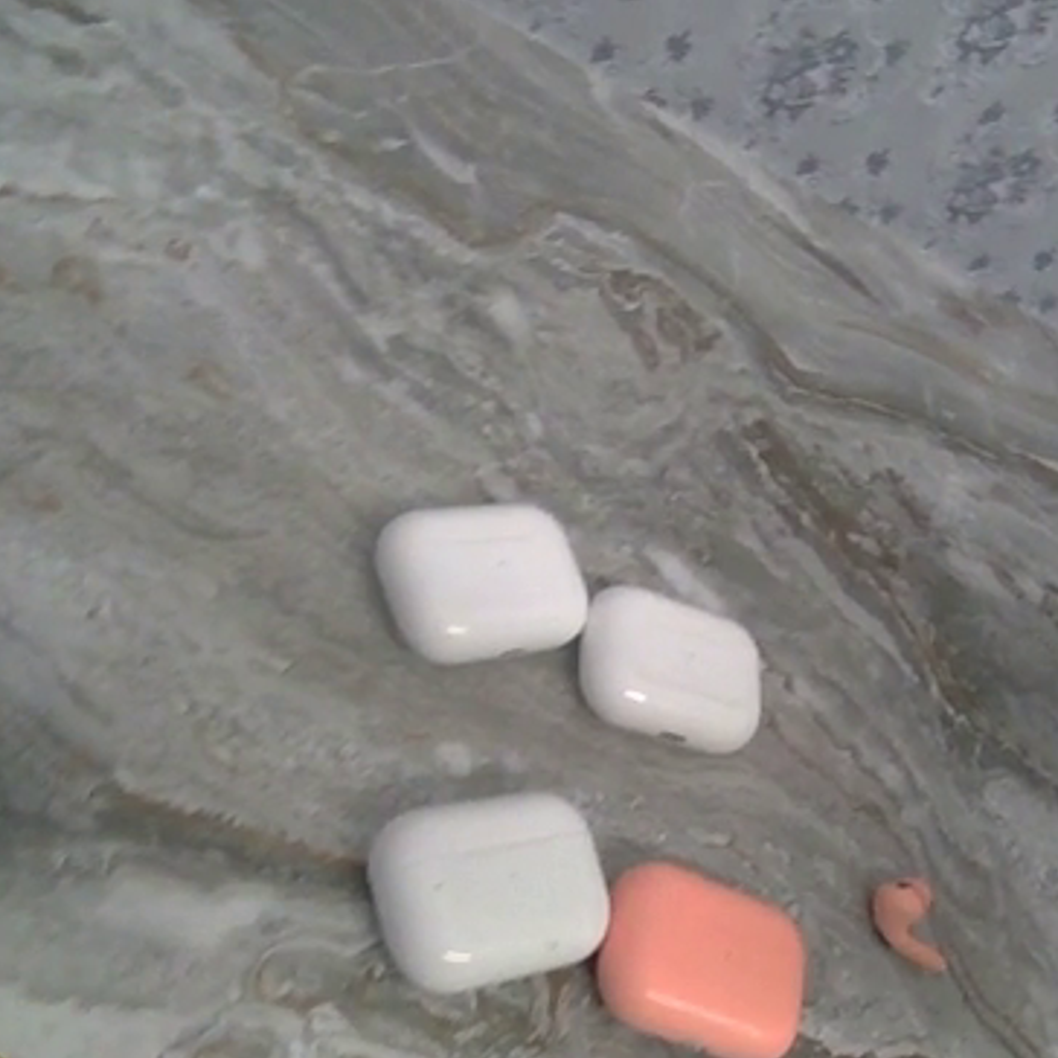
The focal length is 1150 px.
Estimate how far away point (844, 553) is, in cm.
42.9
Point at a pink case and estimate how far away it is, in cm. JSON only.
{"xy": [704, 963], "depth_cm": 29.3}
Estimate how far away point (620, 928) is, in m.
0.288
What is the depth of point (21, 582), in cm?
26.7
